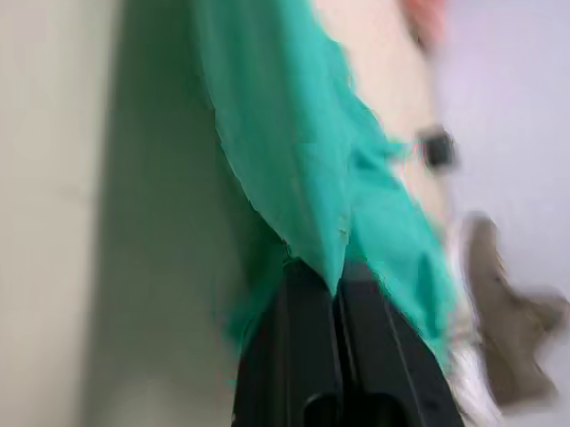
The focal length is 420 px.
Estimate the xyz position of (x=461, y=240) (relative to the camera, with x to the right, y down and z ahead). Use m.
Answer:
(0.227, 0.035, 0.536)

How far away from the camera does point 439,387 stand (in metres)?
0.061

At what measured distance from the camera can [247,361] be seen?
0.208ft

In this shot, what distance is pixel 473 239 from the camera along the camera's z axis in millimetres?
529

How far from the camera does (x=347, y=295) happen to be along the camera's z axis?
71 millimetres

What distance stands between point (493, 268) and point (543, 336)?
0.091m

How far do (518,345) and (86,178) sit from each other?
18.86 inches

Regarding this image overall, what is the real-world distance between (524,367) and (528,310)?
0.064m

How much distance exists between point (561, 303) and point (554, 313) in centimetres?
2.0

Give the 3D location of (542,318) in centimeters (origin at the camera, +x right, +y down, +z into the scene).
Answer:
(29.2, 12.0, 46.9)

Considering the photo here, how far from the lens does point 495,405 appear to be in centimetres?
45.3

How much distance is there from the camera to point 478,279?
1.631 ft

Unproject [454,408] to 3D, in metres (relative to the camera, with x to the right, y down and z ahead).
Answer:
(0.024, 0.028, 0.059)

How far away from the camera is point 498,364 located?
0.452 meters

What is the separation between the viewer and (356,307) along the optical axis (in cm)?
6.9

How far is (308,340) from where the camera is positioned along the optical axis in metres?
0.063
